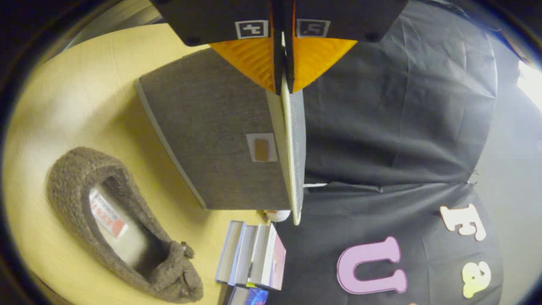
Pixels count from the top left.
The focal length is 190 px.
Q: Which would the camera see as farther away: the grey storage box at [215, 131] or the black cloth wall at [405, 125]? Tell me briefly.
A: The black cloth wall is further.
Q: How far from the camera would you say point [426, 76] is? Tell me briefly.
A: Looks like 580 millimeters.
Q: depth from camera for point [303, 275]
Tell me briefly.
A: Somewhere near 672 millimeters.
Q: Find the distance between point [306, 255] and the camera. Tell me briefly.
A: It's 761 millimeters away.
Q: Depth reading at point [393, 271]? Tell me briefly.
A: Approximately 580 millimeters.
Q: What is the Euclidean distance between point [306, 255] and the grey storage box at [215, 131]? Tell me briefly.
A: ~819 millimeters
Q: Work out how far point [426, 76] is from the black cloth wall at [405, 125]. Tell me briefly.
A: About 305 millimeters.
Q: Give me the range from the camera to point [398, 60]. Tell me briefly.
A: Looks like 576 millimeters.
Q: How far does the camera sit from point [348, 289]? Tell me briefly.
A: It's 568 millimeters away.
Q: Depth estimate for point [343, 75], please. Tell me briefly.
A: Somewhere near 674 millimeters.
